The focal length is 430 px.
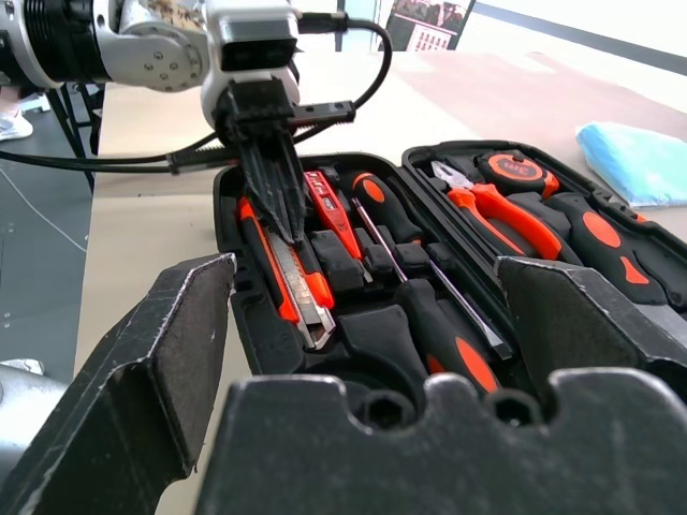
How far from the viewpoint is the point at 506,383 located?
0.206 meters

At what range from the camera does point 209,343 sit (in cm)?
8.2

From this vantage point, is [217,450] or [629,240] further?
[629,240]

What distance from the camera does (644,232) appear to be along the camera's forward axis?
30.0 centimetres

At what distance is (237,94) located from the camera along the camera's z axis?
243 mm

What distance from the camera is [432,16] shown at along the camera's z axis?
1.005 meters

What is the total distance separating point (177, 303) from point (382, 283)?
192 millimetres

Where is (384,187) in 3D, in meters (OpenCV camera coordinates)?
(0.032, -0.049, 0.316)

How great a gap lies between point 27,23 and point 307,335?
0.856 ft

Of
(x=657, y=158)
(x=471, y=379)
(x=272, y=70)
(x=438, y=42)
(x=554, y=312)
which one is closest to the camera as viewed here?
(x=554, y=312)

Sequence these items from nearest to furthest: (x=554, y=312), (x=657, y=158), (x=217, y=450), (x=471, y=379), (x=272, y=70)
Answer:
(x=217, y=450) → (x=554, y=312) → (x=471, y=379) → (x=272, y=70) → (x=657, y=158)

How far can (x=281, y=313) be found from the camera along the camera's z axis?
0.717 ft

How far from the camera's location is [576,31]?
90.2cm

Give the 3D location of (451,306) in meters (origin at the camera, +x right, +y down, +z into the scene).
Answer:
(0.061, 0.029, 0.238)

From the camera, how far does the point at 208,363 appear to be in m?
0.080

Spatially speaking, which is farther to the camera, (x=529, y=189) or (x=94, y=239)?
(x=529, y=189)

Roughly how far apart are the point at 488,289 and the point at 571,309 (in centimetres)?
17.7

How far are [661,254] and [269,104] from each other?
27.1 cm

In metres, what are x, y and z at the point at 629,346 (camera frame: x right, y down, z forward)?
(0.041, 0.013, 0.060)

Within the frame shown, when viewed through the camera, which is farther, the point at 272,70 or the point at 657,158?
the point at 657,158

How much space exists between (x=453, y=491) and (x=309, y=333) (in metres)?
0.175

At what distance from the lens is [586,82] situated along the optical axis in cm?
70.2

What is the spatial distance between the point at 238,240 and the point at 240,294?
0.045 meters
